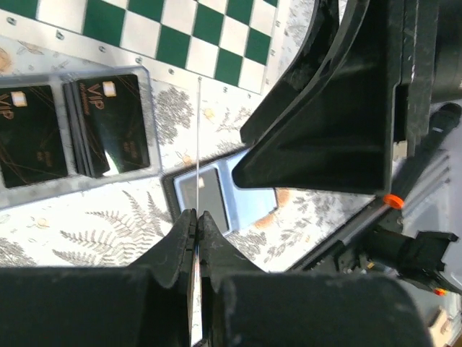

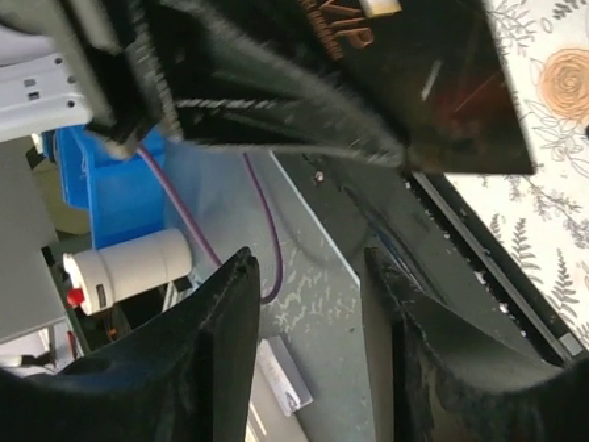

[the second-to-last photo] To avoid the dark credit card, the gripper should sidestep right.
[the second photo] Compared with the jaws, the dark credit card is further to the right in the image.
